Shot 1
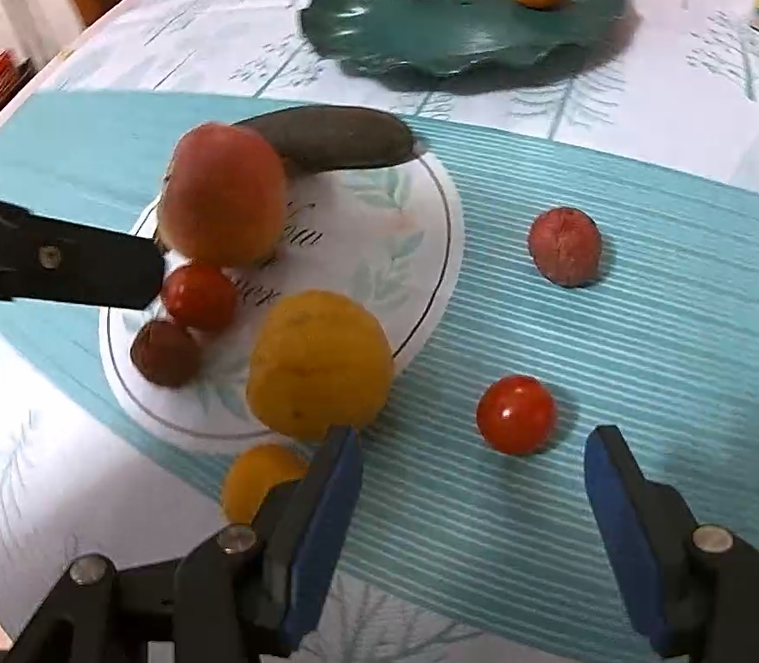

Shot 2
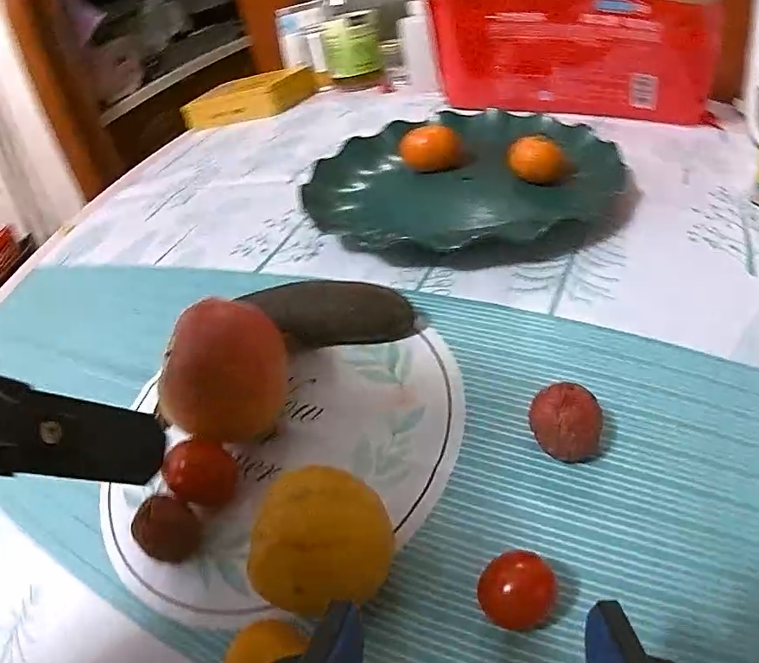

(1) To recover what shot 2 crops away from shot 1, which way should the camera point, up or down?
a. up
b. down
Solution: b.
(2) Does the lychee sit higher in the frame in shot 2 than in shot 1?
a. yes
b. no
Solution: b.
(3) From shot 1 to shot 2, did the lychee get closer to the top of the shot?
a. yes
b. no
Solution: b.
